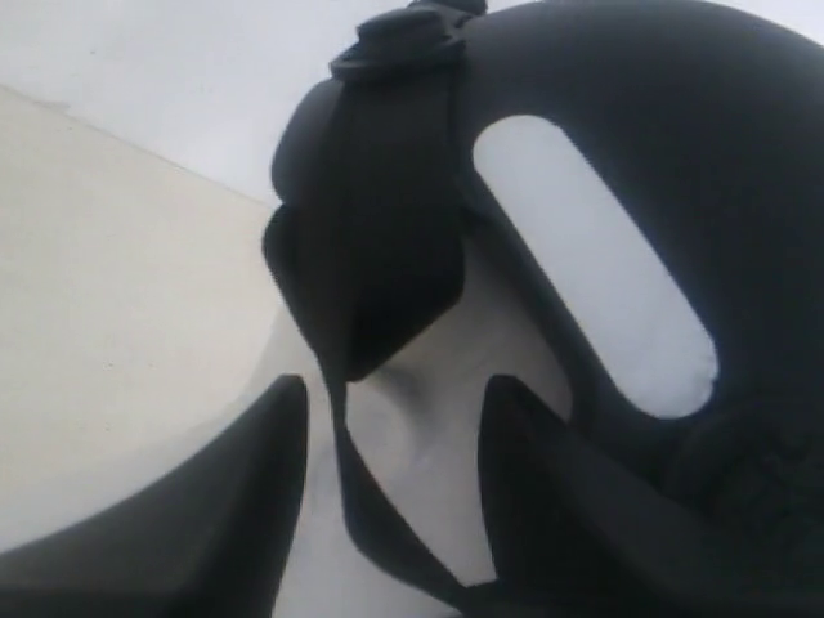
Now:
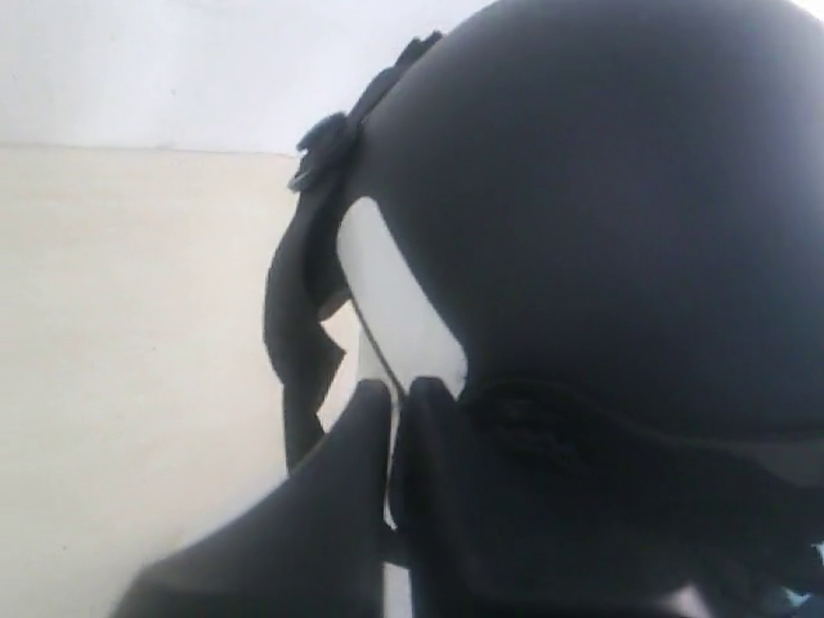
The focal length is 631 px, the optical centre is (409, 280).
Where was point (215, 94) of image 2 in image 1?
[143, 88]
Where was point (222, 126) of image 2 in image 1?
[134, 125]
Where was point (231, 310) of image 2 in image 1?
[75, 310]
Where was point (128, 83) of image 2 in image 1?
[54, 34]
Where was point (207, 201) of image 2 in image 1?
[89, 192]
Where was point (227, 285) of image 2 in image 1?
[80, 282]
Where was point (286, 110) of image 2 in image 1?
[209, 135]
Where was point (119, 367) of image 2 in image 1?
out of view
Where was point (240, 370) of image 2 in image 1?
[63, 378]
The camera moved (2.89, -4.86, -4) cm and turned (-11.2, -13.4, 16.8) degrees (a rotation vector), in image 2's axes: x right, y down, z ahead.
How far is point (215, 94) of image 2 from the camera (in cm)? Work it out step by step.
In image 1: (143, 88)
Lens distortion: small
With the camera's turn undone = (143, 88) rotated by (11.2, 13.4, -16.8) degrees = (230, 32)
Parallax in y = 32 − 94 = -62 px
Pixels from centre = 32 − 280 = -248 px
Depth = (focal length × move down − pixels from centre × move ahead) ÷ parallax = (631 × (-4.86) − (-248) × (-4)) ÷ (-62) = (-3066.66 − 992) ÷ (-62) = -4058.66 ÷ (-62) = 65.5 cm
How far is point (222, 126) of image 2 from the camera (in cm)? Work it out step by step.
In image 1: (134, 125)
Lens distortion: small
With the camera's turn undone = (134, 125) rotated by (11.2, 13.4, -16.8) degrees = (236, 71)
Parallax in y = 71 − 126 = -55 px
Pixels from centre = 71 − 280 = -209 px
Depth = (focal length × move down − pixels from centre × move ahead) ÷ parallax = (631 × (-4.86) − (-209) × (-4)) ÷ (-55) = (-3066.66 − 836) ÷ (-55) = -3902.66 ÷ (-55) = 71.0 cm
